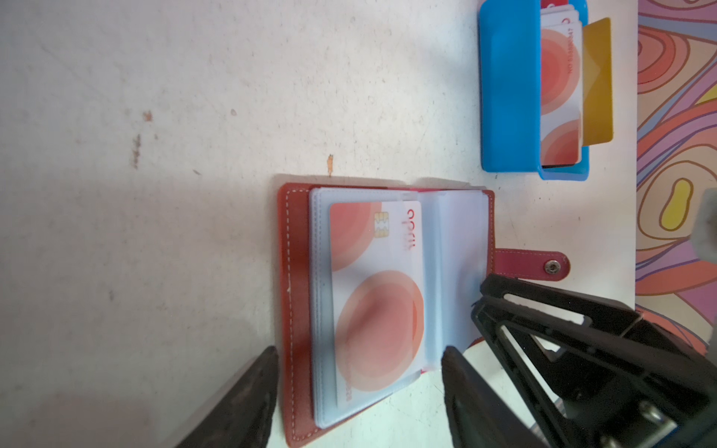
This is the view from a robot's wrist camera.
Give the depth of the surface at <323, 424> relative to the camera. 4.2in
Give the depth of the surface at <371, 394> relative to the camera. 4.7in
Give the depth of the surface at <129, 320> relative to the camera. 3.1in
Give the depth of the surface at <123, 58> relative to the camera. 3.0in
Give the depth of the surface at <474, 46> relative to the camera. 7.1in
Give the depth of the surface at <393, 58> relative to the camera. 5.3in
